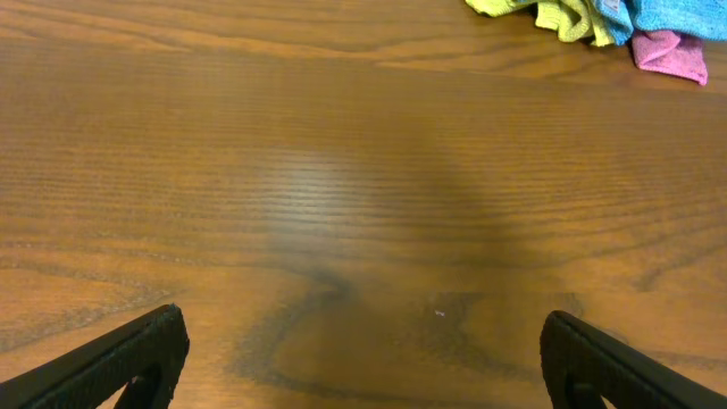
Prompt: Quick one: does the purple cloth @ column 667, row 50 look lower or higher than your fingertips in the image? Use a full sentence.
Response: In the image, the purple cloth @ column 667, row 50 appears higher than the fingertips.

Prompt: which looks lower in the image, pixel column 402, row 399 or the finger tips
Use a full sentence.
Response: Pixel column 402, row 399 is lower in the image.

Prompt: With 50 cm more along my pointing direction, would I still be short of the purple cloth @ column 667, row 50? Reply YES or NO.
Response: NO

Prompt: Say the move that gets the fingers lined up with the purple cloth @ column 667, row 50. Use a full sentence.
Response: Aiming the tool tip at the purple cloth @ column 667, row 50 without moving forward requires 26.3 cm to the right and 6.0 cm up.

